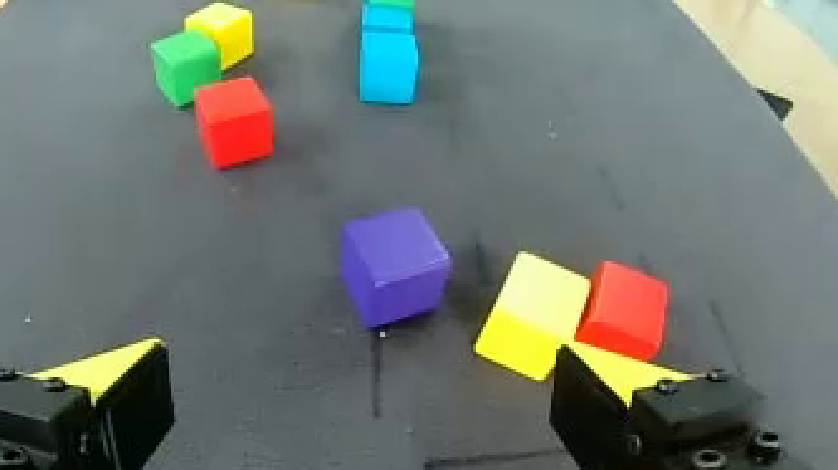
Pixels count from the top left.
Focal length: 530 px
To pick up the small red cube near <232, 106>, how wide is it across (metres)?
0.034 m
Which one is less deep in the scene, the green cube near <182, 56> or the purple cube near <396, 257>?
the purple cube
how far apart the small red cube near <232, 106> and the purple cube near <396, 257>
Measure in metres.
0.110 m
